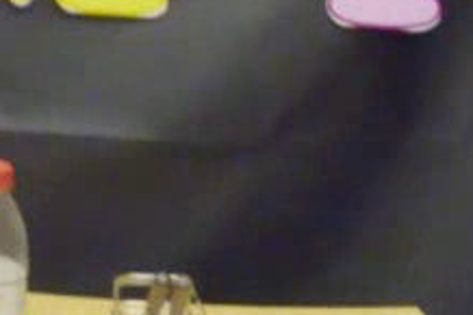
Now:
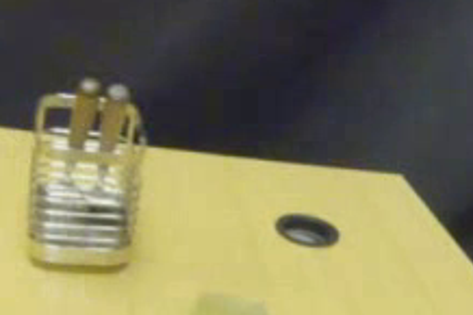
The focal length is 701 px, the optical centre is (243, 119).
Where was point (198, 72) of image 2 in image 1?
[234, 235]
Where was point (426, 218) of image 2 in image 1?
out of view
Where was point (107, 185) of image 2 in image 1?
out of view
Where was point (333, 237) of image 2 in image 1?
out of view
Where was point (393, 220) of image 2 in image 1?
out of view
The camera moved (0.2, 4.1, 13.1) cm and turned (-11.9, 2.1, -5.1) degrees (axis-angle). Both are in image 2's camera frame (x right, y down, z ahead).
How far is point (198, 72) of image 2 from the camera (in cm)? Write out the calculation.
Same point in image 1: (234, 235)
Lens distortion: too large to triangulate
Depth by eye: about 84.3 cm
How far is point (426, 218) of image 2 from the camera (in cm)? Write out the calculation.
Same point in image 1: out of view, so can't triangulate
Depth by eye: about 68.7 cm
